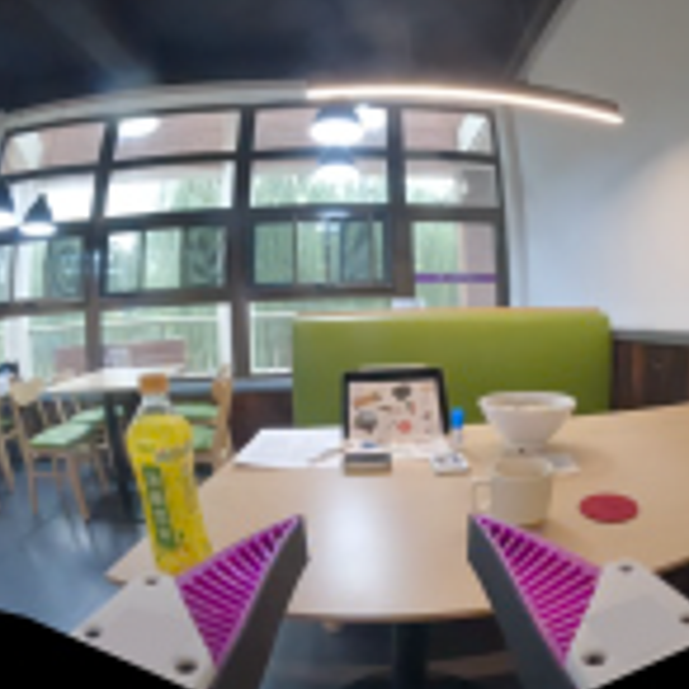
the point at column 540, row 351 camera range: 155 centimetres
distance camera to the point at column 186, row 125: 316 centimetres
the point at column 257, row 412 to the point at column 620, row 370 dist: 264 centimetres
